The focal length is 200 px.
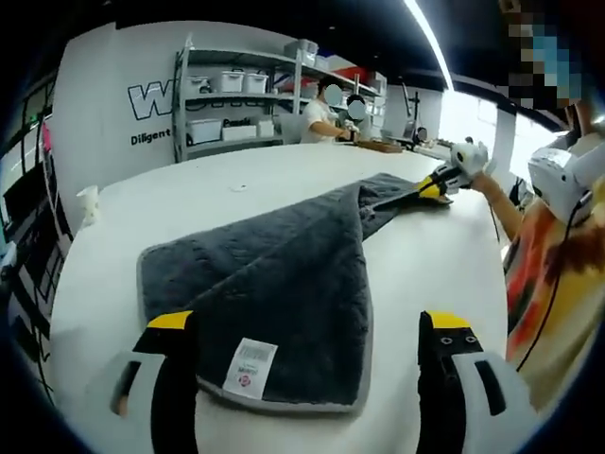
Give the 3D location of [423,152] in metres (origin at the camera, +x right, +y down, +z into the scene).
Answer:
(1.737, -1.081, 2.458)

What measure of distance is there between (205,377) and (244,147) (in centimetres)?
301.8

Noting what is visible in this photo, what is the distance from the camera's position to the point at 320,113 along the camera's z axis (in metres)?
1.512

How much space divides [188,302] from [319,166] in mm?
635

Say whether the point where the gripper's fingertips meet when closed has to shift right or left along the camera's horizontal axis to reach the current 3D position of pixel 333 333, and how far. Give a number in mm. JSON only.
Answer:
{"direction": "right", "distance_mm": 26}

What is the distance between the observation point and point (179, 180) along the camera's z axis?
548 millimetres

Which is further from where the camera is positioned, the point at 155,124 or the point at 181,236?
the point at 155,124

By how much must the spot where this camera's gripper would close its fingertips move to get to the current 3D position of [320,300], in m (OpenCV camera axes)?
(0.017, 0.023, 0.065)

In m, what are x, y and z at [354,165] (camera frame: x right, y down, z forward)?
(0.192, -0.246, 0.772)

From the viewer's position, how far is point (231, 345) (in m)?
0.137

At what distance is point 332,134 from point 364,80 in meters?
4.232

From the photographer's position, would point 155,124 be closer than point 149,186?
No

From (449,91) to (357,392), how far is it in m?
6.438

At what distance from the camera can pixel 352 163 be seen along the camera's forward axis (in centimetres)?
81.4

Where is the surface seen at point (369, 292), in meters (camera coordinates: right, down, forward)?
(0.068, 0.072, 0.201)

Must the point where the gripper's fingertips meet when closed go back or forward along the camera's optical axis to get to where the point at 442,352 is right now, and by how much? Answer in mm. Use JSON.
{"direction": "back", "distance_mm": 69}

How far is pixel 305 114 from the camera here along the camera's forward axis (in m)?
1.518

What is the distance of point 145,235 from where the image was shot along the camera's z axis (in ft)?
0.887

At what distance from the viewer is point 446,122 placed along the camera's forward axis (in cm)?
397.4

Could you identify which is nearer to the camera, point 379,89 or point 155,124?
point 155,124

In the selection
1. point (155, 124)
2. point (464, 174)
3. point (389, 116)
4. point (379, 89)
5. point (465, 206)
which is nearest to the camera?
point (464, 174)

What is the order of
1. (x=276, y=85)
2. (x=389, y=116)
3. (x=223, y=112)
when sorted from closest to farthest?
1. (x=223, y=112)
2. (x=276, y=85)
3. (x=389, y=116)

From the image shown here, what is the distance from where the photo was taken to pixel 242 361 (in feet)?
0.413

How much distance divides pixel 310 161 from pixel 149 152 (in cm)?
224.3

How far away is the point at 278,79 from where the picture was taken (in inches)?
101.59

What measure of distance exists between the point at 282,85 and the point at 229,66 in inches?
38.12

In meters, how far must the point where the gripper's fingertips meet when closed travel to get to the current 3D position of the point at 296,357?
0.056
